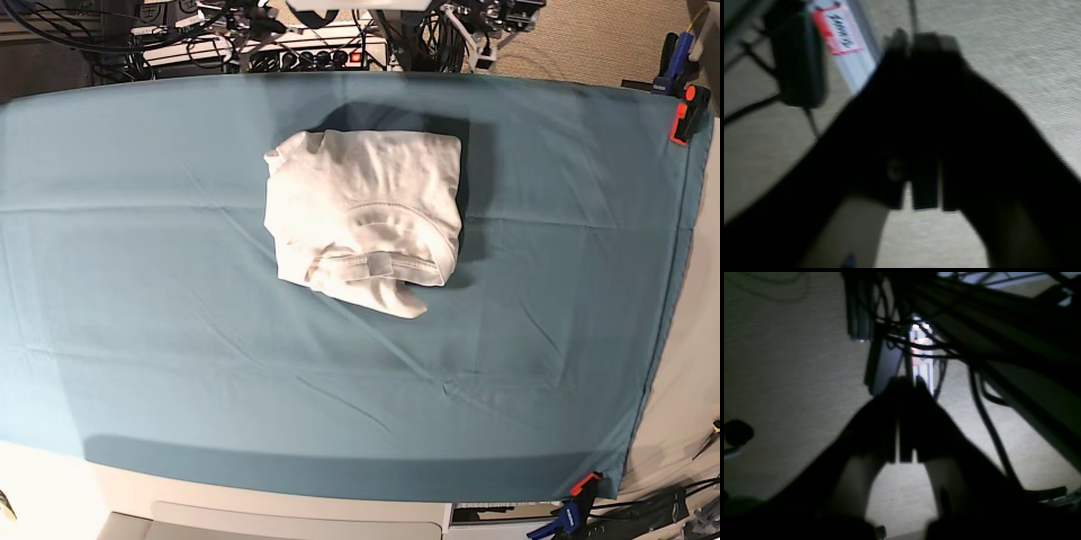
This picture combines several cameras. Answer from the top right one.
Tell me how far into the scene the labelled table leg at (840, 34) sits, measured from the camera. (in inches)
23.3 inches

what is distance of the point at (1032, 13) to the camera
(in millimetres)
606 millimetres

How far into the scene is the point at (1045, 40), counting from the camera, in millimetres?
632 millimetres

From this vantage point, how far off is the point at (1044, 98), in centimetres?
69.5 centimetres

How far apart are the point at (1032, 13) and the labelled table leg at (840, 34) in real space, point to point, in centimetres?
29.8 centimetres

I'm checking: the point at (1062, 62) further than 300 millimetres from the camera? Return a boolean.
true

